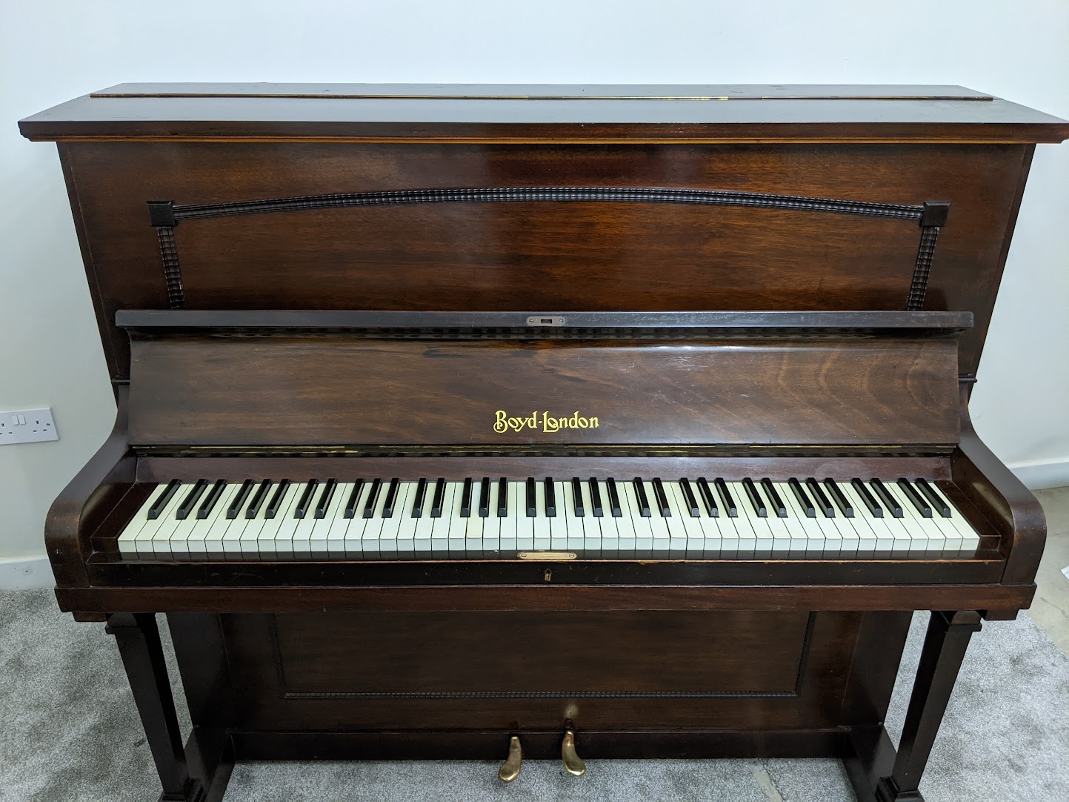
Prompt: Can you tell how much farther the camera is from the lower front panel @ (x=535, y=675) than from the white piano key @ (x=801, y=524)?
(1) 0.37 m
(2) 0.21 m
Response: 1

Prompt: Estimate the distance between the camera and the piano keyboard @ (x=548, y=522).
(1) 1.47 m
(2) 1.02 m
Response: 1

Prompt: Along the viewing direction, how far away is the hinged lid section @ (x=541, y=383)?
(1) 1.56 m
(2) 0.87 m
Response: 1

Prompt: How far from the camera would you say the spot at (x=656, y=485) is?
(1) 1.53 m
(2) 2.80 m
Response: 1

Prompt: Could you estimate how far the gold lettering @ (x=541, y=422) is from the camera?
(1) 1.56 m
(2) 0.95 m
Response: 1

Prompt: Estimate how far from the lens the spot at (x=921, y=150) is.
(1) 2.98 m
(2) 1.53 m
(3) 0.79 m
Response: 2

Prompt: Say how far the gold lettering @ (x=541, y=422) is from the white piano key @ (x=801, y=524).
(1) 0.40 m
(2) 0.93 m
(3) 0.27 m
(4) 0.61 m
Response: 1

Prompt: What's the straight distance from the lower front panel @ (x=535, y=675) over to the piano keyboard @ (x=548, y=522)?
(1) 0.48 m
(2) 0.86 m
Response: 1

